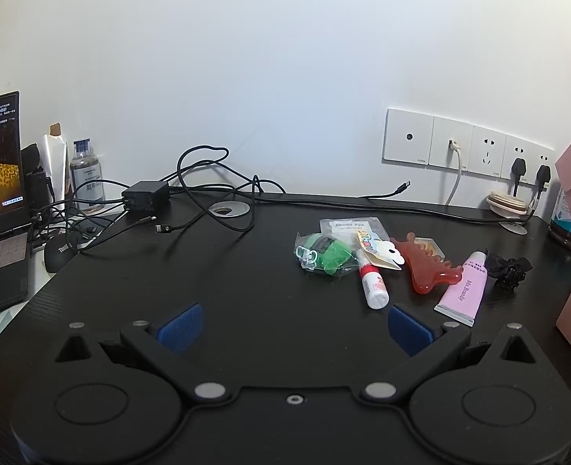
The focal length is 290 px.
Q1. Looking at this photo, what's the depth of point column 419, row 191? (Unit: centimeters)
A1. 48.6 centimeters.

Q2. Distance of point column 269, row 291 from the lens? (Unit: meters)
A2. 0.247 meters.

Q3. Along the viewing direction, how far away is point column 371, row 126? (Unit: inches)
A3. 17.7 inches.

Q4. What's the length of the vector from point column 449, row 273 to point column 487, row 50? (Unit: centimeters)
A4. 45.0 centimeters.

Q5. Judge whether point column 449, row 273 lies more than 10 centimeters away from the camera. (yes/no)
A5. Yes.

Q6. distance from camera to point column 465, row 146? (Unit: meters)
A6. 0.440 meters.

